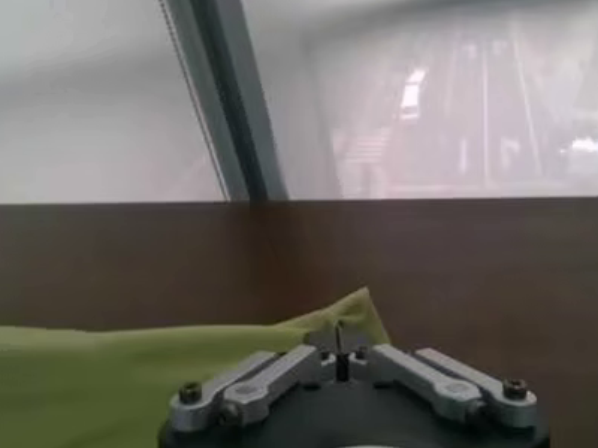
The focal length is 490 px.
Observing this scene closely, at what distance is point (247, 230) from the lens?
450mm

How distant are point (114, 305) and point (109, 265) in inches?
2.18

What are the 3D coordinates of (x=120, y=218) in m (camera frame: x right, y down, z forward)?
(-0.180, -0.005, 0.501)

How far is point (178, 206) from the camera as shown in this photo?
1.644 ft

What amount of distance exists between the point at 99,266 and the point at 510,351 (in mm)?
341

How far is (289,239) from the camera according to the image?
16.90 inches

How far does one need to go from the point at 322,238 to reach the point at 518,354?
0.599 ft

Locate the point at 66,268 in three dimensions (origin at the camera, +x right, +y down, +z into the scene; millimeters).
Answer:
(-208, 40, 446)

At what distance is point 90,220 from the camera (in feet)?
1.658

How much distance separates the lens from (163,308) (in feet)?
1.266

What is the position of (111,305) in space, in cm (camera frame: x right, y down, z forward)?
(-15.0, 6.5, 39.8)

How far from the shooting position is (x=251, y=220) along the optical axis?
1.514 feet

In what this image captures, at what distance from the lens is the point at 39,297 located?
16.54 inches

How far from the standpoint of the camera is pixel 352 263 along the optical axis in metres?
0.391

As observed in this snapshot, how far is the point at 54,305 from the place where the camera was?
1.345ft
